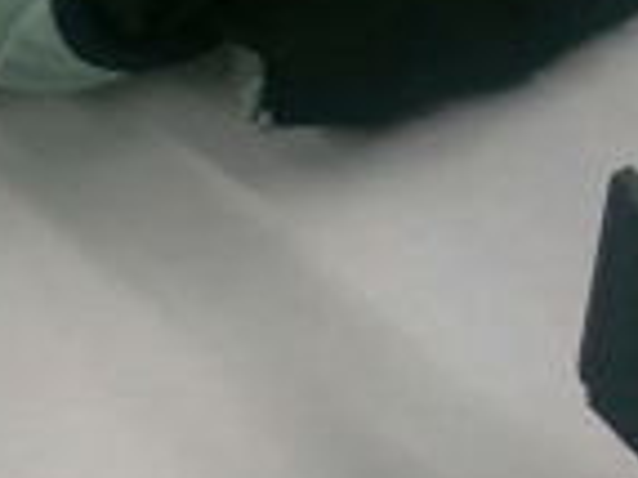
Query: What is the distance between pixel <484, 373> and pixel <127, 399>, measured point to point?
A: 11.4 cm
B: 5.9 cm
Result: B
Query: How far is pixel <568, 216> from where the picture was taken?
A: 34.8 cm
B: 17.4 cm
C: 8.7 cm
Result: B
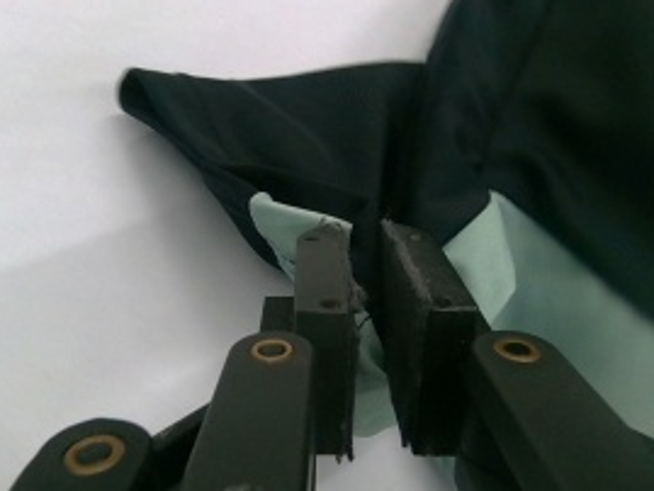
Query: What is the distance between pixel <599, 13> and pixel <652, 185>, measured point to point?
A: 2.1 cm
B: 3.8 cm
C: 6.8 cm
D: 1.2 cm
Result: C
Query: How far is pixel <361, 44> from where the picture was taken?
A: 53.8 cm
B: 31.2 cm
C: 18.0 cm
Result: C
